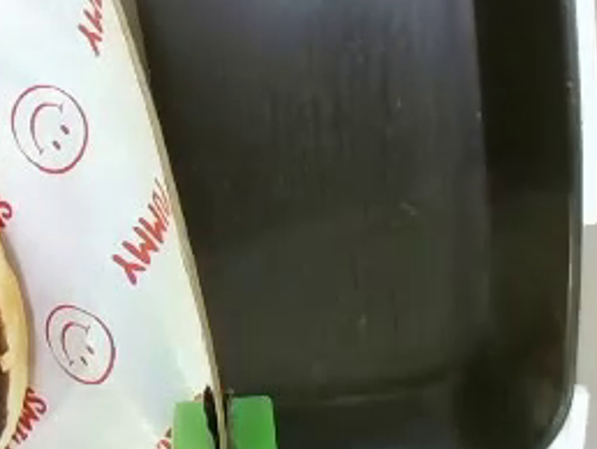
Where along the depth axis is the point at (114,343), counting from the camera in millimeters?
168mm

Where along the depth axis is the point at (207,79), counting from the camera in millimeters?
224mm

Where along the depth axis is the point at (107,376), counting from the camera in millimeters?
170mm

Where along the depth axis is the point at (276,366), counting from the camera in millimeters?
242mm

